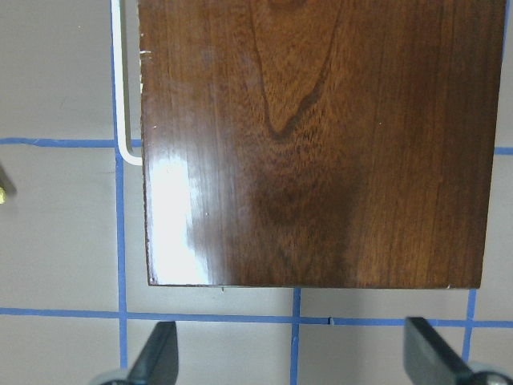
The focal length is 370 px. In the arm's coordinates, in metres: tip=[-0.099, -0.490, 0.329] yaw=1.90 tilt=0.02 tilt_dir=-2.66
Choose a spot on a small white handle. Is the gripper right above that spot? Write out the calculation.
Small white handle: at (116, 12)
Going straight down, the gripper lands at: (276, 252)
Error right in the picture ≈ -0.131 m
Error up in the picture ≈ 0.199 m
Picture right, in the arm's axes = (cos(yaw), sin(yaw)) = (cos(1.90), sin(1.90)) = (-0.323, 0.946)
Picture up, in the arm's axes = (-sin(yaw), cos(yaw)) = (-0.946, -0.323)
Move = error right × picture right + error up × picture up = -0.131 × (-0.323, 0.946) + 0.199 × (-0.946, -0.323) = (-0.146, -0.188) m
Target = tip + move = (-0.099, -0.490) + (-0.146, -0.188) = (-0.245, -0.678) m
Distance to move = √((-0.146)² + (-0.188)²) = 0.238 m
Lined up (within 0.02 m)? 0.238 ≥ 0.02, so no
